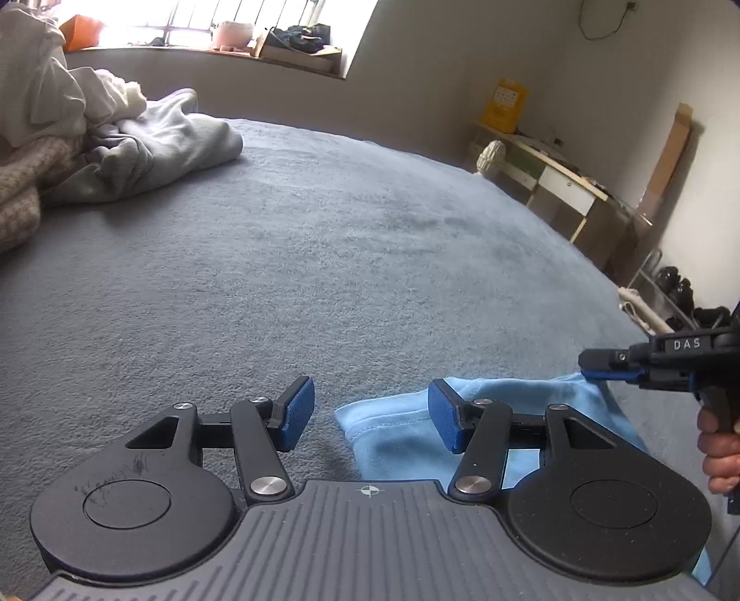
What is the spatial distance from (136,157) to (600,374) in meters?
0.466

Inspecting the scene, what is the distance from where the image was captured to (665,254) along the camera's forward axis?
1219 millimetres

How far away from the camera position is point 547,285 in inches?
18.07

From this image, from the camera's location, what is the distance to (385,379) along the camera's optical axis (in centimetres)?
21.8

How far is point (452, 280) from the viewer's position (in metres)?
0.361

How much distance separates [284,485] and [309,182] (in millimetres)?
445

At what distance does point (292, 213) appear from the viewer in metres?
0.355

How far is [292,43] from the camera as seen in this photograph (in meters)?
1.208

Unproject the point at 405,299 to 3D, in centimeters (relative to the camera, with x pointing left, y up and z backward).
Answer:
(-3.0, 0.5, -30.1)

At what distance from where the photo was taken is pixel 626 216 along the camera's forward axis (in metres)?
1.302

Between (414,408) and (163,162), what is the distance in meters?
0.340

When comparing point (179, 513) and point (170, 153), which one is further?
point (170, 153)

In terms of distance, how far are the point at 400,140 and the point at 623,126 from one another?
49.16 inches

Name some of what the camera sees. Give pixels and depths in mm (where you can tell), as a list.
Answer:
- window sill (311,70)
- light blue garment (398,430): 173 mm
- desk (555,185): 1298 mm
- grey blanket (324,259): 304 mm

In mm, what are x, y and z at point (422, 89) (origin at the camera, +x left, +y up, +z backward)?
(-244, 1033, -1423)

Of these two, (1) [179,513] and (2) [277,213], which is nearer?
(1) [179,513]

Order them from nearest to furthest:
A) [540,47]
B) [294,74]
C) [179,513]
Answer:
[179,513] → [294,74] → [540,47]

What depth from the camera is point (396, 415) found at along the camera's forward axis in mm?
180
